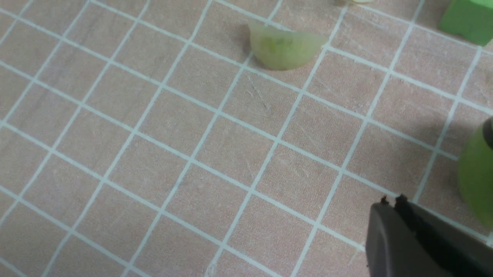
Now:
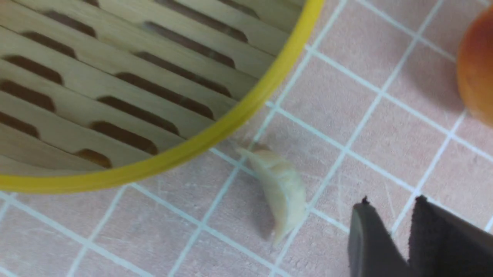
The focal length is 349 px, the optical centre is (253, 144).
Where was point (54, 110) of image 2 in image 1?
out of view
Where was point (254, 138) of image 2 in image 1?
out of view
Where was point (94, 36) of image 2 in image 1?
out of view
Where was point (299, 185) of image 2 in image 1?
out of view
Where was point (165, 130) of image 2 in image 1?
out of view
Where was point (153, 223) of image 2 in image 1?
out of view
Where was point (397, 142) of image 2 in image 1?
out of view
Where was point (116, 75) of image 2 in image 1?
out of view
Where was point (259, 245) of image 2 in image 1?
out of view
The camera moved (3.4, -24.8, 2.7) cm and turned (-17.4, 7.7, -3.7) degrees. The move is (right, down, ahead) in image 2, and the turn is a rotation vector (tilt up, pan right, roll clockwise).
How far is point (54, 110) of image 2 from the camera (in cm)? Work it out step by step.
Same point in image 1: out of view, so can't triangulate
Depth by eye ~ 17.3 cm
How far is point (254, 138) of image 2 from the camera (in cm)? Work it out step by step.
Same point in image 1: out of view, so can't triangulate
Depth by eye ~ 20.3 cm
